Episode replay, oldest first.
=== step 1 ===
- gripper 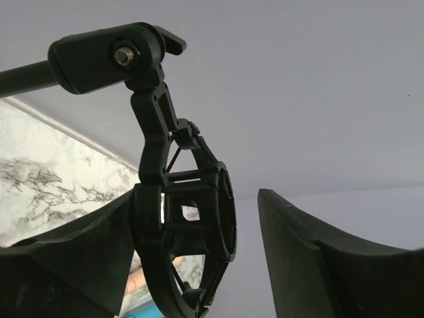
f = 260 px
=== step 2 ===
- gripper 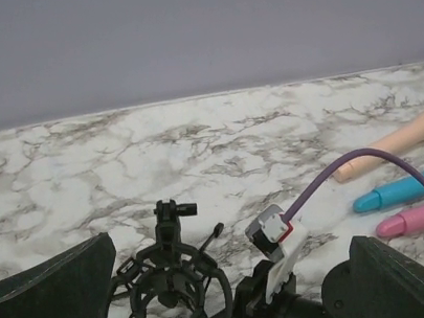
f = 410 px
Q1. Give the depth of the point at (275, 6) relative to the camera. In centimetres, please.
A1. about 66.1 centimetres

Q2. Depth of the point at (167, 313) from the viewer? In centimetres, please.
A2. about 47.1 centimetres

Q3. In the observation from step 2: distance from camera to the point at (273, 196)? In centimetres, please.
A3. about 59.3 centimetres

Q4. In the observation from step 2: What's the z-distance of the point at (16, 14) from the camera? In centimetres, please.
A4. about 57.6 centimetres

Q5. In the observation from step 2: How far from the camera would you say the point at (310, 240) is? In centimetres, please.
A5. about 54.1 centimetres

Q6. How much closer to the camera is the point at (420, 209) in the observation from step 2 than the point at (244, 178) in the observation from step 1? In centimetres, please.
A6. 17.7 centimetres

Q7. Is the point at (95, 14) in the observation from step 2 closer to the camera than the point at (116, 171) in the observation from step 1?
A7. no

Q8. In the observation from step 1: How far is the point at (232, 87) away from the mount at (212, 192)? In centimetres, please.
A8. about 23.0 centimetres

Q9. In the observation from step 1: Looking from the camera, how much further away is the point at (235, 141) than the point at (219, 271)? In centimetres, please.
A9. about 34.2 centimetres

